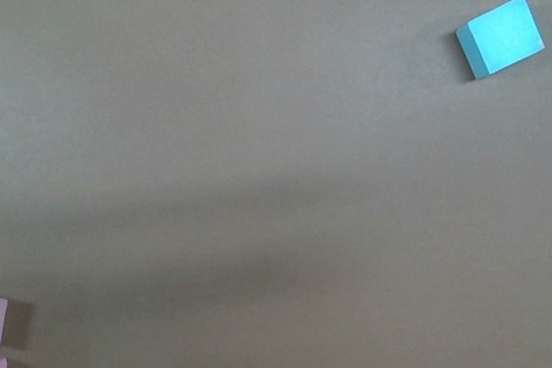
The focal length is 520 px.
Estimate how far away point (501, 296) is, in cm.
62.1
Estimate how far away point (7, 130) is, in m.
0.612
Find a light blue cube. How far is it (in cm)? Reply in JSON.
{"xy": [501, 35], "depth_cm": 52.5}
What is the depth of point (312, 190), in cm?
61.1
